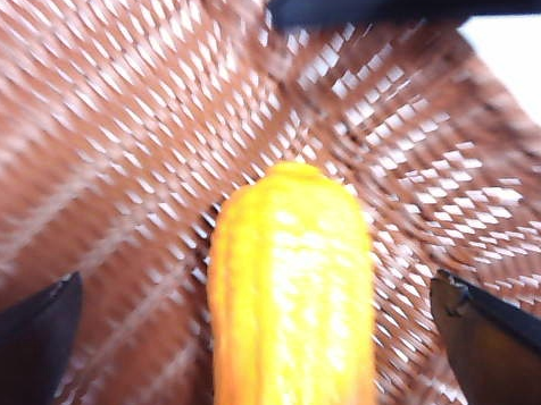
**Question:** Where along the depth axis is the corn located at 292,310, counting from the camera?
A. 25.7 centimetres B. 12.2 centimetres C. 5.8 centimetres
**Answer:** B

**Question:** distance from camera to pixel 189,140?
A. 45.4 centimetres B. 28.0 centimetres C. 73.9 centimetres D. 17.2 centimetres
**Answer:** D

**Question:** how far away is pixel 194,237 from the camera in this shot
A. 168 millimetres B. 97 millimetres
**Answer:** A

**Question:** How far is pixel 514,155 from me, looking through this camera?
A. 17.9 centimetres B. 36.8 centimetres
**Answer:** A

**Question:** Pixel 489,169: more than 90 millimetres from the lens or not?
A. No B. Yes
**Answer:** B

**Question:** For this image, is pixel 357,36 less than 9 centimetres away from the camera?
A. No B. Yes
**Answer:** A

